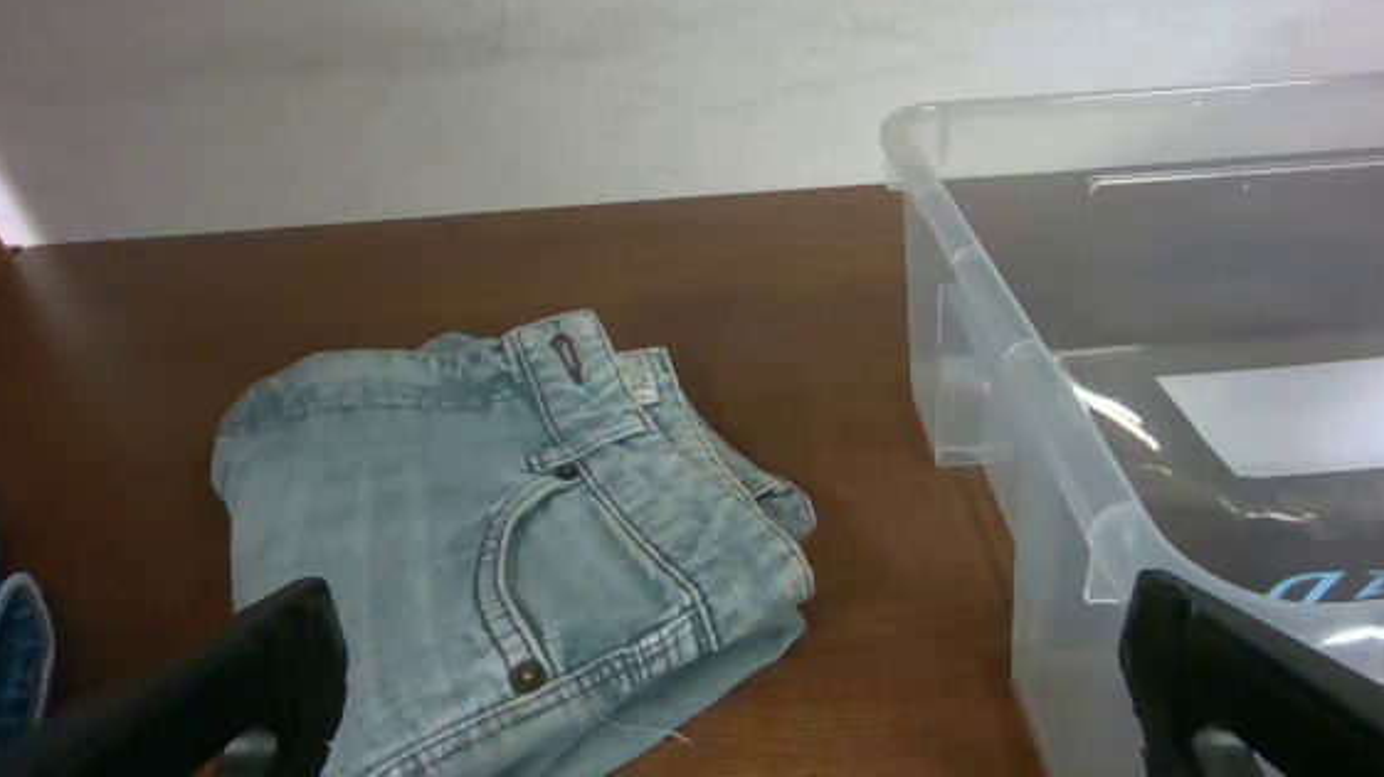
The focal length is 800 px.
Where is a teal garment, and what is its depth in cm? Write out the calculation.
Location: (548, 541)
Endpoints: (234, 601), (809, 506)
Apparent size = sqrt((809 - 234)^2 + (601 - 506)^2) = 583 px
Physical size: about 20.1 cm
Distance from the camera = focal length * physical size / apparent size = 800 * 20.1 / 583 = 27.6 cm
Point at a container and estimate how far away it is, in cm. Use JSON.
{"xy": [1217, 260], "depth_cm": 38.0}
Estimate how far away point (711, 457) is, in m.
0.328
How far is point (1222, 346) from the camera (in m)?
0.402
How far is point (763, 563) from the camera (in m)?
0.253
